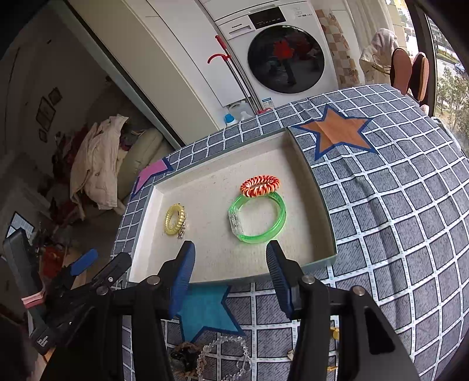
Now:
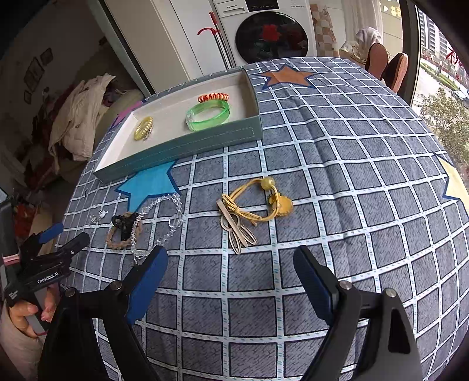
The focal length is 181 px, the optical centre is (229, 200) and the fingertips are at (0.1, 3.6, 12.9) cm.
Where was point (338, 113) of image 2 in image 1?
[409, 202]
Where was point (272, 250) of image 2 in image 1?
out of view
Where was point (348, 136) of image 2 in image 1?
[420, 244]
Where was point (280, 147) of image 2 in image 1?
[354, 278]
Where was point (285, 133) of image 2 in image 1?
[357, 252]
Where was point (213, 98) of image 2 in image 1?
[262, 193]
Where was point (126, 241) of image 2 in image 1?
[191, 372]
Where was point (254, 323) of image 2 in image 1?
out of view
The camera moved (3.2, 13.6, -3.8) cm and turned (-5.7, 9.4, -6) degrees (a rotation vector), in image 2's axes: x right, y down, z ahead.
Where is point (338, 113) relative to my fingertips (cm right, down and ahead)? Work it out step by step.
In image 1: (409, 202)
Lens distortion: too large to triangulate
Depth by eye ≈ 20.7 cm
Right of the camera ≈ 16.0 cm
Down from the camera ≈ -12.7 cm
Offset = (right, down, depth) - fingertips = (16.0, -12.7, 20.7) - (0.1, 3.6, 12.9) = (15.9, -16.3, 7.8) cm
Would the fingertips close on that exact spot? no
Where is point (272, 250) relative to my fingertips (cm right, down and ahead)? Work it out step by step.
In image 1: out of view, so can't triangulate
Depth by eye ≈ 14.3 cm
Right of the camera ≈ 3.5 cm
Down from the camera ≈ 4.2 cm
Offset = (right, down, depth) - fingertips = (3.5, 4.2, 14.3) - (0.1, 3.6, 12.9) = (3.4, 0.6, 1.4) cm
Would the fingertips close on that exact spot? maybe
